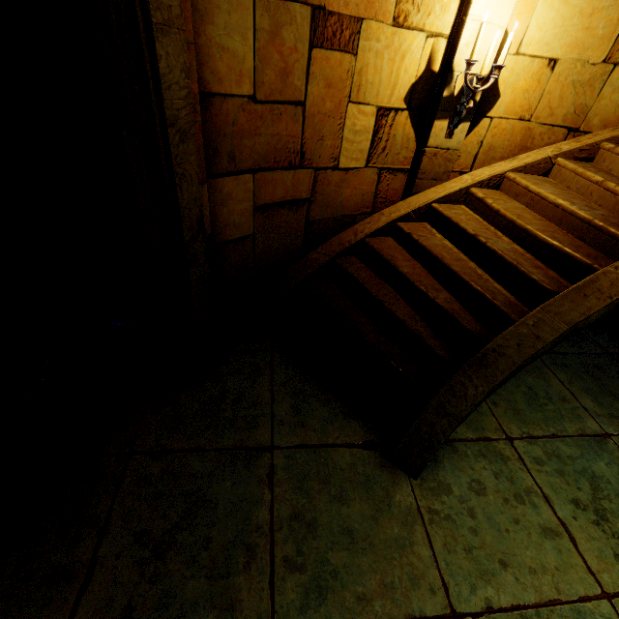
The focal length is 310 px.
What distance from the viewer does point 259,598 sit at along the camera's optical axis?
1890 mm

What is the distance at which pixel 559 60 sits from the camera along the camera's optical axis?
343 cm

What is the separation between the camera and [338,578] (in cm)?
200

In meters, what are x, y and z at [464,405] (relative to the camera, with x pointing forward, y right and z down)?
(2.50, 1.25, 0.78)

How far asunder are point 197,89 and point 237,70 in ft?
1.28

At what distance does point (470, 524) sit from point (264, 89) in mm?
3892

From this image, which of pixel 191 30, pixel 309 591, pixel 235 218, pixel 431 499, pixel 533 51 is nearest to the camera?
pixel 309 591

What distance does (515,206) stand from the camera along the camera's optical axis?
3.42 meters

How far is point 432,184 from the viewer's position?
404 cm

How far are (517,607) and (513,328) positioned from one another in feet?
6.12

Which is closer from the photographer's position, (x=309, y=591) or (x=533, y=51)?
(x=309, y=591)

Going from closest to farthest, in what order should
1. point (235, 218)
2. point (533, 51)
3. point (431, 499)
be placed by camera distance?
point (431, 499) < point (235, 218) < point (533, 51)

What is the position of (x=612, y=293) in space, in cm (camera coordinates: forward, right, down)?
(218, 214, -11)

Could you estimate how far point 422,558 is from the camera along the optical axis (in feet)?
7.02

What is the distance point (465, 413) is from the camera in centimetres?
248

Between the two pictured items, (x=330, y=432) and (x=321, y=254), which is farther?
(x=321, y=254)

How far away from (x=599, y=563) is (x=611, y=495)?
0.67 meters

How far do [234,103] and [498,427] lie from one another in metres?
3.82

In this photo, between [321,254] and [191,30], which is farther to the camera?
[321,254]

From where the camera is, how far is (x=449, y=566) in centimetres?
212

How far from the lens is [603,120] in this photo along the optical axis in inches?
146

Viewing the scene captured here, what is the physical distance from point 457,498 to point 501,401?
1297 mm

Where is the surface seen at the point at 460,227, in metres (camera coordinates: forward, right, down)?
(3.44, 1.68, -0.91)
